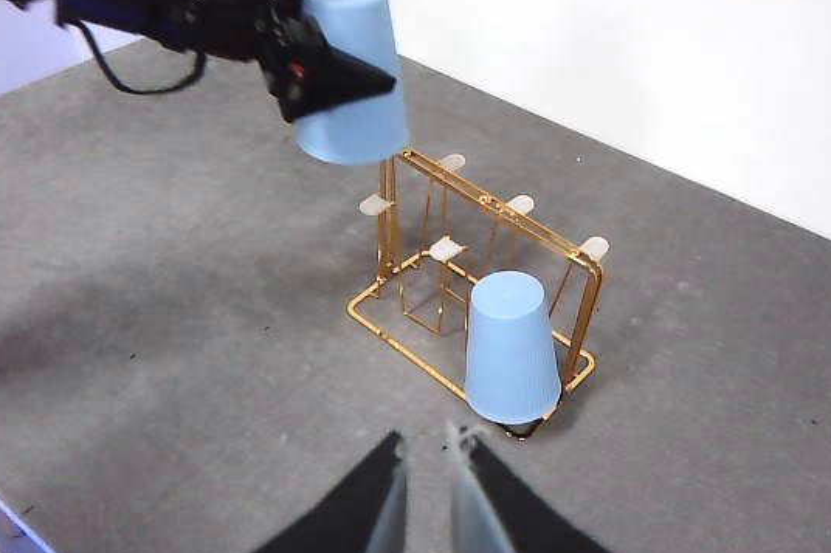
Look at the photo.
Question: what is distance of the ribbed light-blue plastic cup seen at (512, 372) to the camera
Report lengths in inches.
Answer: The range from the camera to the ribbed light-blue plastic cup seen at (512, 372) is 21.3 inches.

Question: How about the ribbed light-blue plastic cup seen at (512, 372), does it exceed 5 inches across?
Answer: no

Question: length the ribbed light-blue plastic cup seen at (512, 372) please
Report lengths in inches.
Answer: The object referred to as the ribbed light-blue plastic cup seen at (512, 372) is roughly 5.0 inches long.

